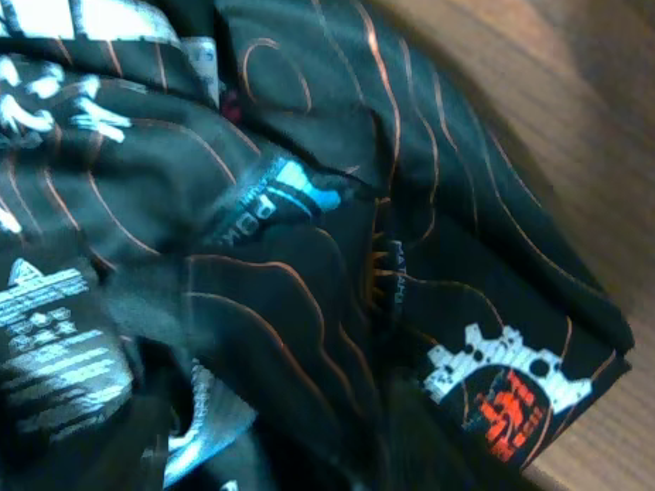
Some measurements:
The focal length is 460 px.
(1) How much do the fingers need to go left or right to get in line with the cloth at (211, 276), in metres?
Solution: Left 0.017m
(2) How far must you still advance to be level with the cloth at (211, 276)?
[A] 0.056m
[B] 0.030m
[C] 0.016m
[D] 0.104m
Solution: [B]
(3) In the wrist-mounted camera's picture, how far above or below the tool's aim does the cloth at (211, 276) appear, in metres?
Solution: Up 0.013m
